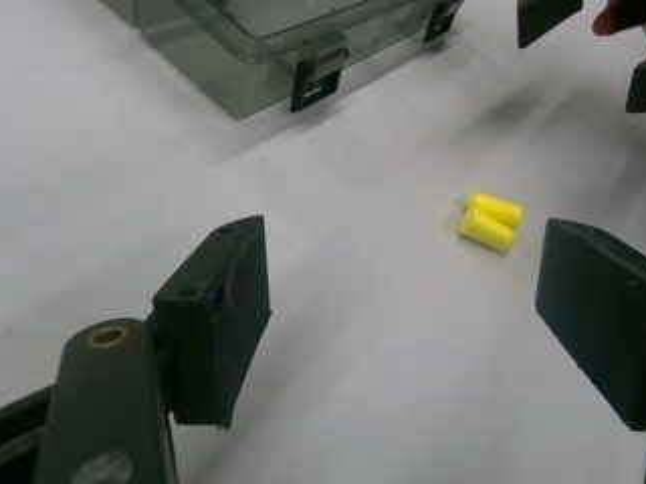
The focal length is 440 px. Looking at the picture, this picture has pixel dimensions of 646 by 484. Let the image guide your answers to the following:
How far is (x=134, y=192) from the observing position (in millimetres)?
158

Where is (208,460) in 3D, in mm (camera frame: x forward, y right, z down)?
(122, -31, 60)

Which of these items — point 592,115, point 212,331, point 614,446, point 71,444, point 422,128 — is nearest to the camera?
point 71,444

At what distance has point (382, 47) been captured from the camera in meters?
0.24

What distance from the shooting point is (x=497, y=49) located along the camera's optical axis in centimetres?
29.2

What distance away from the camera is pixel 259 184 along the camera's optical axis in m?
0.17

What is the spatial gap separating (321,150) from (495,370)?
11.5 centimetres

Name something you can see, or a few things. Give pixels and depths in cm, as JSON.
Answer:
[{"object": "plugs", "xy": [489, 220], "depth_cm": 18.4}]

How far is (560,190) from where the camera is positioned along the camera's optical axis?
0.754ft

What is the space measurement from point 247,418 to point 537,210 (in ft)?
0.56

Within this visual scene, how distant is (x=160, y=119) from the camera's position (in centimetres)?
17.7

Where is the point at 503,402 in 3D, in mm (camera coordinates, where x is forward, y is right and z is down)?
(155, 66, 59)

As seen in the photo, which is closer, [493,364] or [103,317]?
[103,317]

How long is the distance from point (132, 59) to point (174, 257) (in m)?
0.10

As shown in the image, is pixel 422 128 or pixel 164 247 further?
pixel 422 128

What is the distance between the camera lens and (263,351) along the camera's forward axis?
0.14 m

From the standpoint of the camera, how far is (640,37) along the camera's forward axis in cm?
38.6

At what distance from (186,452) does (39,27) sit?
174mm
